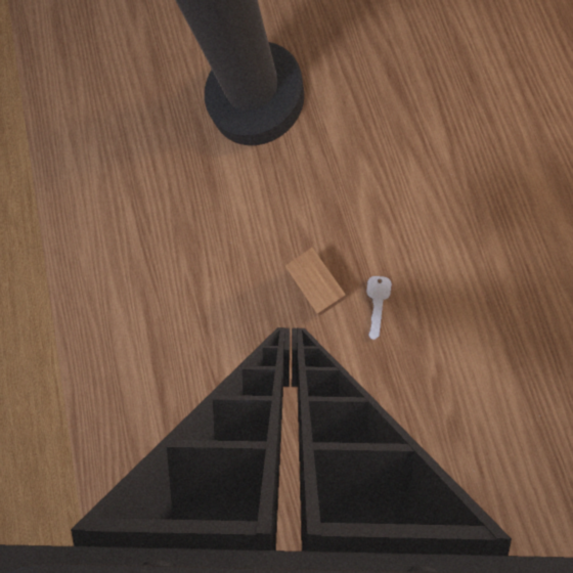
Query: Can you measure point (279, 269) to point (18, 314)? In mm, please.
Result: About 1569 millimeters.
Query: Point (117, 166) and the key located at (378, 298): which of them is farther from the lens?
Result: My answer is point (117, 166).
Query: How much more remote from the camera is point (54, 61) than point (389, 221)? In mm, please.
Result: It's 81 millimeters farther away.
